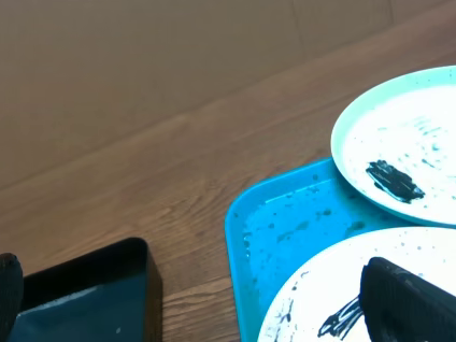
The lateral move that lines the hand up with the blue plate at (449, 143) is 21.7 cm right.
Straight-line range from the fingertips to the white plate at (331, 299): 18.2 cm.
The approach depth from the fingertips to the blue plate at (449, 143) is about 19.4 cm.
Depth-wise, along the approach, the tray at (265, 228) lies in front of the fingers by 18.4 cm.
The tray at (265, 228) lies to the gripper's right.
